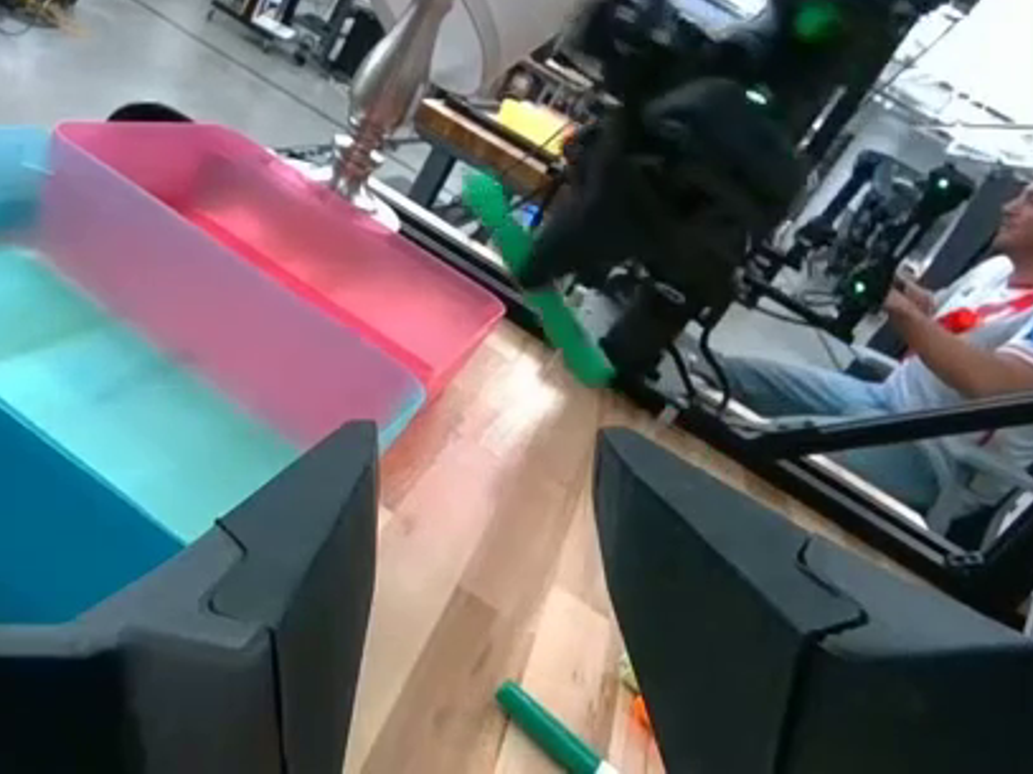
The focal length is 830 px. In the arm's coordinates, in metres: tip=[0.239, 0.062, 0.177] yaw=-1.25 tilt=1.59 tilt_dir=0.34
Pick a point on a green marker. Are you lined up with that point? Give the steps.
Green marker: at (554, 737)
Going straight down, the gripper lands: below the picture
Error right in the picture ~ 0.128 m
Error up in the picture ~ 0.154 m
Picture right, in the arm's axes = (cos(yaw), sin(yaw)) = (cos(-1.25), sin(-1.25)) = (0.315, -0.949)
Picture up, in the arm's axes = (-sin(yaw), cos(yaw)) = (0.949, 0.315)
Move = error right * picture right + error up * picture up = 0.128 * (0.315, -0.949) + 0.154 * (0.949, 0.315) = (0.186, -0.073) m
New position = tip + move = (0.239, 0.062) + (0.186, -0.073) = (0.425, -0.011) m
Distance to move = sqrt(0.186**2 + (-0.073)**2) = 0.200 m
Lined up (within 0.02 m)? 0.200 >= 0.02, so no
